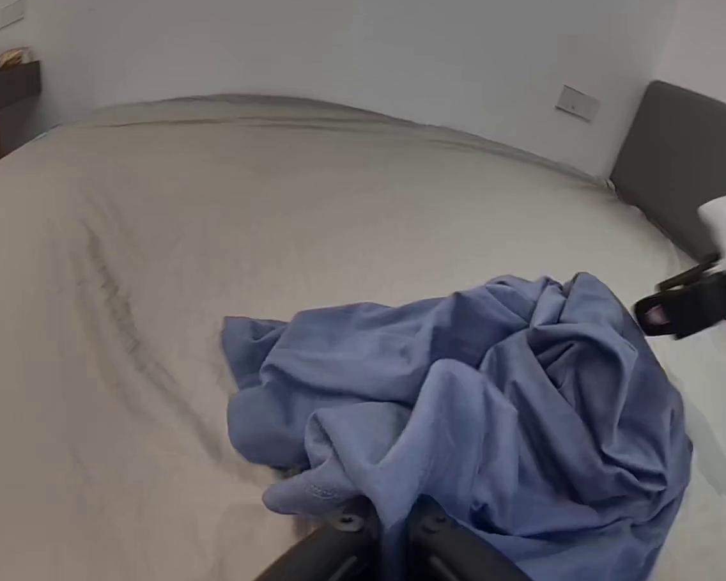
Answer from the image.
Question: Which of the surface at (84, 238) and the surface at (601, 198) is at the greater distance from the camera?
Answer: the surface at (601, 198)

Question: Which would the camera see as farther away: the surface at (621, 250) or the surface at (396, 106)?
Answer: the surface at (396, 106)

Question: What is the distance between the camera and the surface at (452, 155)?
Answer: 0.867 m

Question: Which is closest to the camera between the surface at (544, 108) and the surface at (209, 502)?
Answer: the surface at (209, 502)

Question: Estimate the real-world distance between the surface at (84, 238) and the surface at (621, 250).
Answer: 0.921 m

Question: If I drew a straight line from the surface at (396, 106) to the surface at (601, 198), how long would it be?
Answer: 0.728 m

